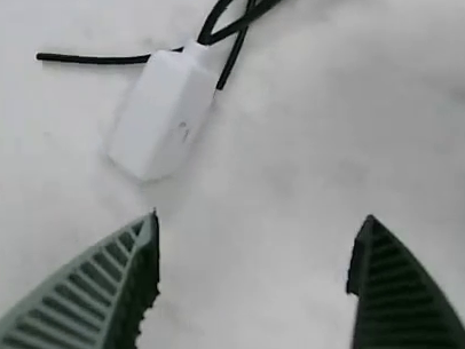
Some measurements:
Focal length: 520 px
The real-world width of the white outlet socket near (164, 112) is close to 3 cm.
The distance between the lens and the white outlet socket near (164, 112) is 19 cm.
